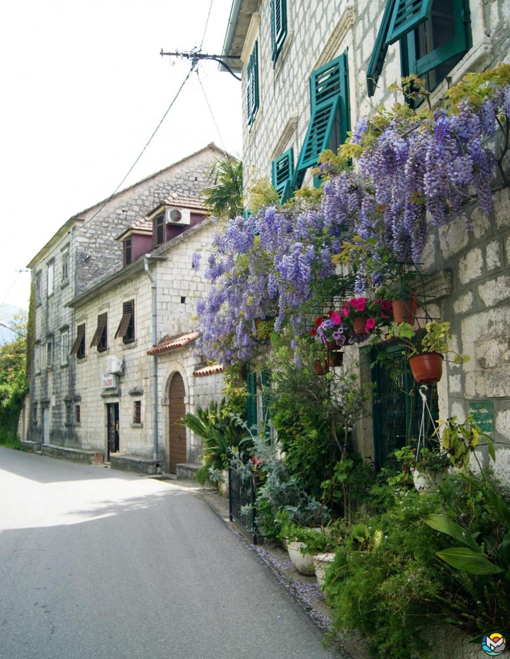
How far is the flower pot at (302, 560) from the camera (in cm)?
563.3
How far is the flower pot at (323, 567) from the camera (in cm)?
496.9
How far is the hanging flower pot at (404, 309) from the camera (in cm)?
492.2
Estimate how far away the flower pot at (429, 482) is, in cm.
440.6
